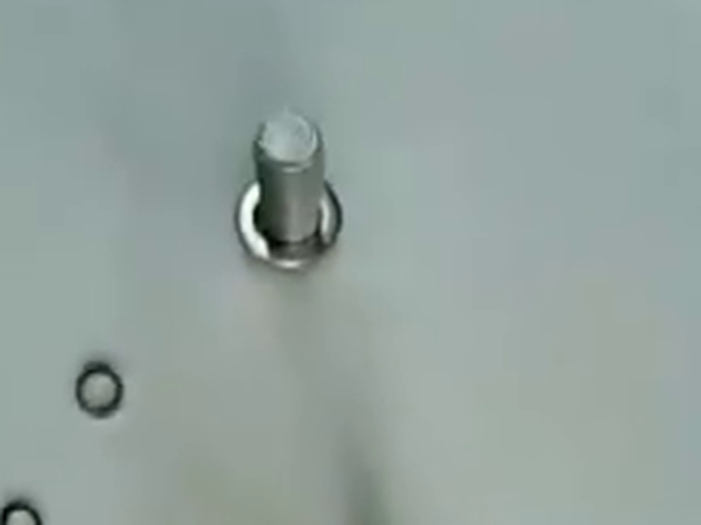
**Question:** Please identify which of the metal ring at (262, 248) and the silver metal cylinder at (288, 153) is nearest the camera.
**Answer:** the silver metal cylinder

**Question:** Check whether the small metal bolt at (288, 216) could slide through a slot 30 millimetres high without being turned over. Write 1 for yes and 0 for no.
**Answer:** 0

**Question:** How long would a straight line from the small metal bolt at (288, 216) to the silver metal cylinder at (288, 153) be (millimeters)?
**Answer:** about 30 millimetres

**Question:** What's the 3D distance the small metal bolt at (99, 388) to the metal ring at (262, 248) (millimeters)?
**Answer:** about 75 millimetres

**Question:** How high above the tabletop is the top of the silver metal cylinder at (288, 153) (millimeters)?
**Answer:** about 66 millimetres

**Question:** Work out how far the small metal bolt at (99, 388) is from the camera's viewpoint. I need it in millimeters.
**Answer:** about 198 millimetres

